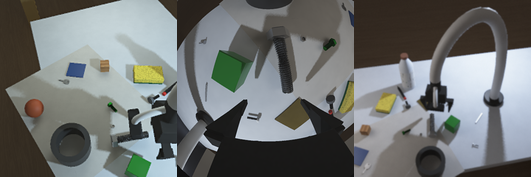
How far is the bolt at (x=281, y=47) from me, looking through this camera?
0.098 metres.

Estimate the distance between the camera and the block at (x=230, y=70).
0.092 metres.

Compute the norm of the vector from the tile at (x=293, y=116) to the point at (x=285, y=123).
0.029 metres.

Find the distance between the point at (x=263, y=110) and the camera.
0.167 metres.

The tile at (x=293, y=116) is how far from the camera?
0.163 metres.

